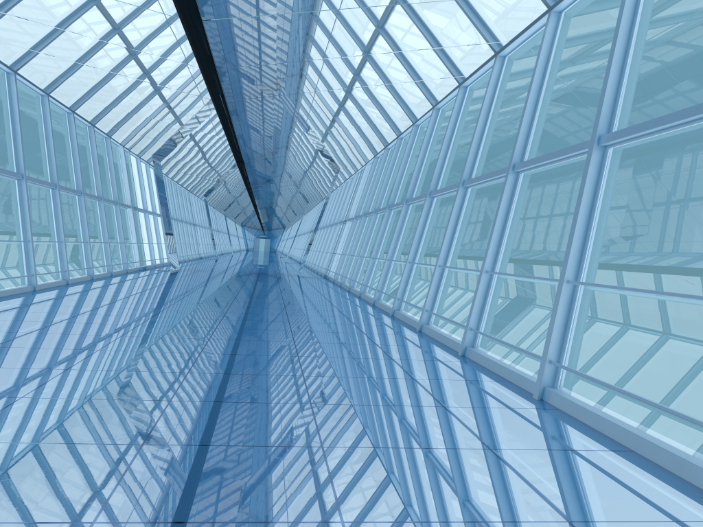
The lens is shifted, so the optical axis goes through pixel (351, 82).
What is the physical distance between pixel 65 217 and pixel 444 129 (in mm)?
19545

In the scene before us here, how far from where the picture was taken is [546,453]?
347 cm

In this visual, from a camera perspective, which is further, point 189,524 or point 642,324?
point 642,324

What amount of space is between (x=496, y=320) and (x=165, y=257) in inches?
594

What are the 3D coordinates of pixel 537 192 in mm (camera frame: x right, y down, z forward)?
(10217, 6034, 31862)

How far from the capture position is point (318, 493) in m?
2.73

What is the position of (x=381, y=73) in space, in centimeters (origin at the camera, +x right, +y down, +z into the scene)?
(52, -16, 1012)

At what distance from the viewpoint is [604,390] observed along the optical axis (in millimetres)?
32748

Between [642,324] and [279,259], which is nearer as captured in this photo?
[642,324]

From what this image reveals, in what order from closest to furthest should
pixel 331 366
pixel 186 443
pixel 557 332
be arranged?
pixel 186 443 < pixel 557 332 < pixel 331 366

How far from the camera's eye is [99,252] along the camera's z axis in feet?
98.7

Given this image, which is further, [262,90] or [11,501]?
[262,90]

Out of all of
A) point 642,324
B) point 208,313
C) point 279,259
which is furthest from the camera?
point 279,259

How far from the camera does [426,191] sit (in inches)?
1026

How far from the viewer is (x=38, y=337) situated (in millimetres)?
6390

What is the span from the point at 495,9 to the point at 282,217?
55.0 meters

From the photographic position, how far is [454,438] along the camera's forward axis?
144 inches

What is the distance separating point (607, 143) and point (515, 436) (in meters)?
2.70

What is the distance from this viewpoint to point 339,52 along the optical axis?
8.63 meters

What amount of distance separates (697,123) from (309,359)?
14.1 feet

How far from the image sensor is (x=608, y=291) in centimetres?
3385

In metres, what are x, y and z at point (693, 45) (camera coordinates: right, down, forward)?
(26.21, -2.83, 44.60)

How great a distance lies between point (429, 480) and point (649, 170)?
4130 cm
